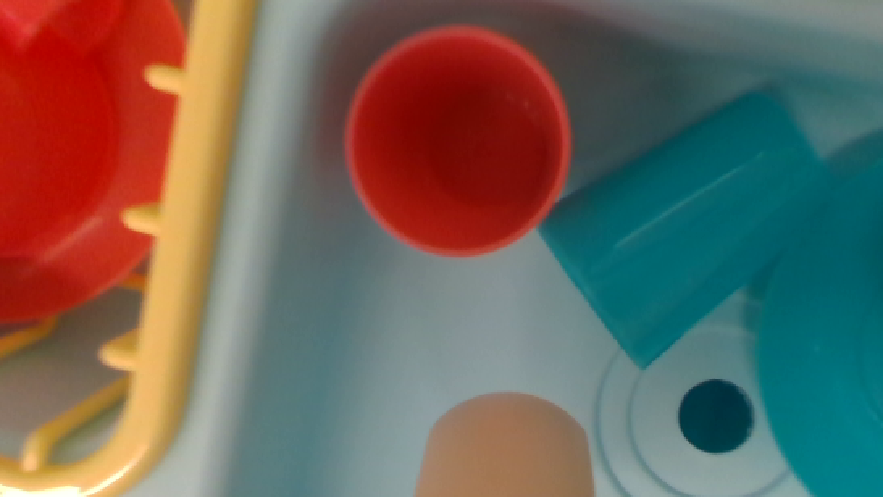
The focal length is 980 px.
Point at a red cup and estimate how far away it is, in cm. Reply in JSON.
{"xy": [459, 146], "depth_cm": 23.2}
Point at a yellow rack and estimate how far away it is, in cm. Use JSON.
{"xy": [155, 354], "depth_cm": 17.4}
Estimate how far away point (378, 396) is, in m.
0.241
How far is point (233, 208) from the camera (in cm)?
17.5
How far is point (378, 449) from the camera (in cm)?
24.2
